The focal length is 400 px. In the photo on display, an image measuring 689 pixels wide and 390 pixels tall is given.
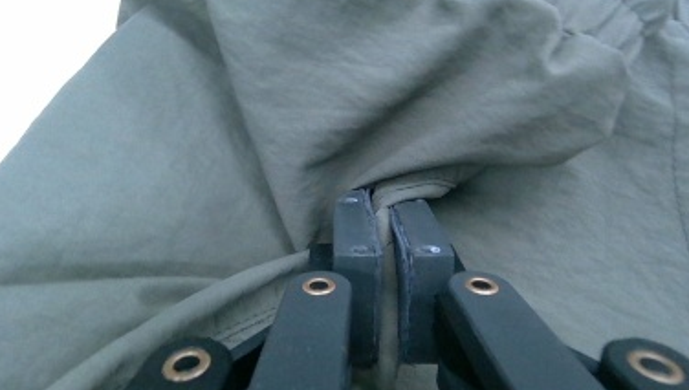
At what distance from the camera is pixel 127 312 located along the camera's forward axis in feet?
0.28

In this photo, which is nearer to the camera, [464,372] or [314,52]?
[464,372]

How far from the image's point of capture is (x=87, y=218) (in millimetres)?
95

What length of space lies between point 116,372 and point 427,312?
63 mm

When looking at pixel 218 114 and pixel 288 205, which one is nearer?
pixel 288 205

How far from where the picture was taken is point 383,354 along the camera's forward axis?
0.08 meters

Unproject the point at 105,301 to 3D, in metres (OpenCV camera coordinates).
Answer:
(-0.053, 0.023, 0.087)

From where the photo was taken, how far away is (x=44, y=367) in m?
0.08

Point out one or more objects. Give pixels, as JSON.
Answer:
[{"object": "elastic waistband", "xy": [616, 8]}]

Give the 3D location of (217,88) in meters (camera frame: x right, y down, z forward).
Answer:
(-0.043, -0.036, 0.135)

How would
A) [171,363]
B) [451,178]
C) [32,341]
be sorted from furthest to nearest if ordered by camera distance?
[451,178] → [32,341] → [171,363]

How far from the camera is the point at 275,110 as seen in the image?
0.10 meters

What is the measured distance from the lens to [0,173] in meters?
0.10

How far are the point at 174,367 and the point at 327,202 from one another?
2.17 inches

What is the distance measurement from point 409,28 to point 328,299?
6.8 cm

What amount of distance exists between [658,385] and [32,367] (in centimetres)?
10.9

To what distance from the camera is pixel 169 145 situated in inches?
4.66

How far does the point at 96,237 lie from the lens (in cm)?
9.3
